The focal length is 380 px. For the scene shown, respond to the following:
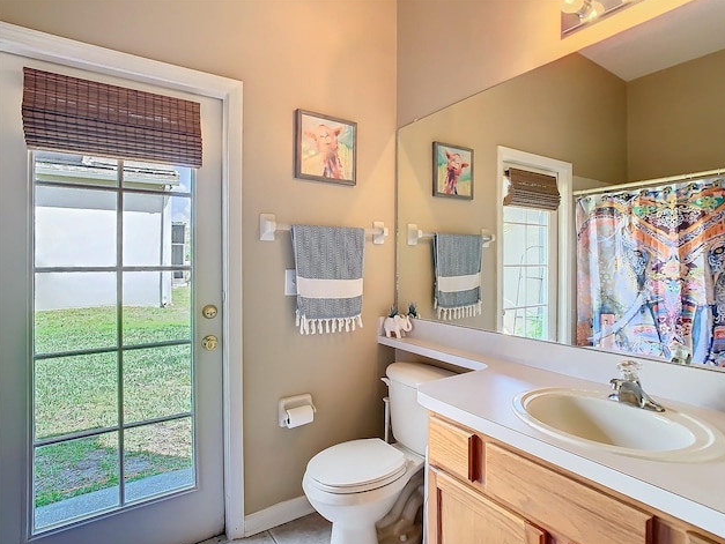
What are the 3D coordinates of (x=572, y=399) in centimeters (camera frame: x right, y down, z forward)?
(65, 39, 118)

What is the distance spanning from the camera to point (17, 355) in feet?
4.47

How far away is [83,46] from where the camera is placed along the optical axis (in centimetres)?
140

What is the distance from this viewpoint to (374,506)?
1440 mm

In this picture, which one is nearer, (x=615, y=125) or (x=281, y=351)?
(x=615, y=125)

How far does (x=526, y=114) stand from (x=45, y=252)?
1955mm

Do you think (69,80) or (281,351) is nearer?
(69,80)

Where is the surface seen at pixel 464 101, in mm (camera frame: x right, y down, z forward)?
(490, -822, 1841)

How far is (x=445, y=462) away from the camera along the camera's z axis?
1.16m

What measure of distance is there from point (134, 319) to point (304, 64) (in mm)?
1403

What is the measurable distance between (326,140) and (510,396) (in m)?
1.43

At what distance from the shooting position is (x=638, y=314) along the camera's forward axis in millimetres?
1258

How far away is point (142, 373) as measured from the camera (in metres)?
1.59

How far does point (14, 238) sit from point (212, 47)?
1063 mm

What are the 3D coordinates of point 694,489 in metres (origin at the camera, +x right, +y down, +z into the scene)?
(0.61, 0.40, 0.70)

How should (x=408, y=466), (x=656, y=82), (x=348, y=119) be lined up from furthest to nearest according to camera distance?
(x=348, y=119), (x=408, y=466), (x=656, y=82)

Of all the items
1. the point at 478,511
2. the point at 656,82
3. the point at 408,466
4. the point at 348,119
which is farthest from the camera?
the point at 348,119

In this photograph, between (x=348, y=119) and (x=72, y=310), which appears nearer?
(x=72, y=310)

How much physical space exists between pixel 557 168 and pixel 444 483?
1.21 m

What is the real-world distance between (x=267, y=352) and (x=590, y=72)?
68.8 inches

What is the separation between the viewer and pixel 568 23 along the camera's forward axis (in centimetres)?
144

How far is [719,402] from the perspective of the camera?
1.06 m

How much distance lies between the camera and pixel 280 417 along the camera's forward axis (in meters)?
1.83
